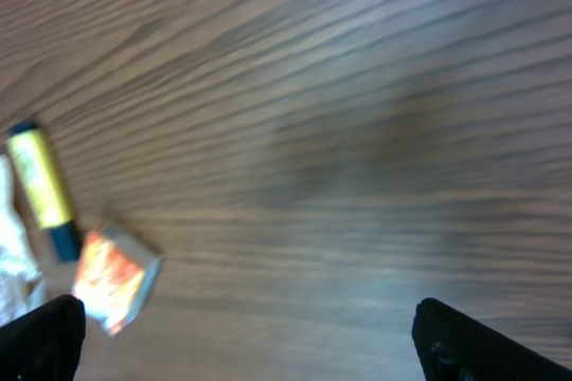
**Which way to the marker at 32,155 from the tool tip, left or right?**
From what I can see, left.

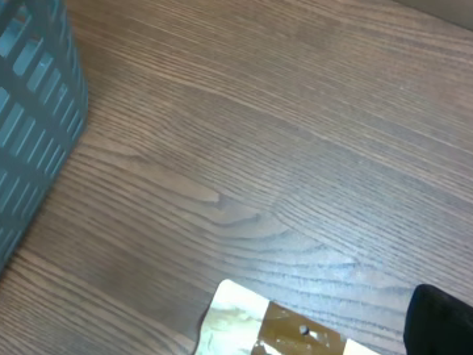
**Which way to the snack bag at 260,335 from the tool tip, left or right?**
From what I can see, right.

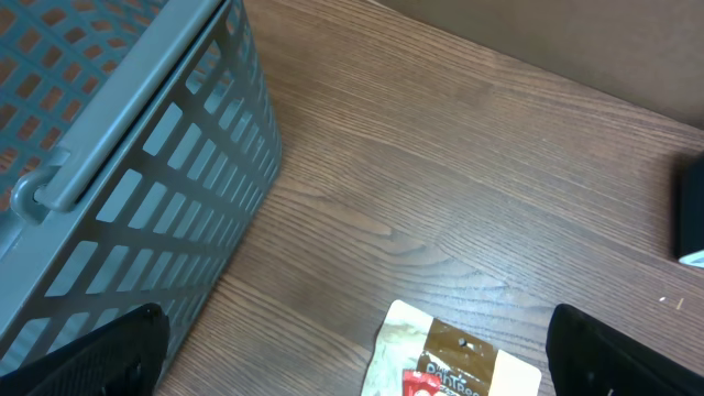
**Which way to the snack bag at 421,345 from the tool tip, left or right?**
From what I can see, right.

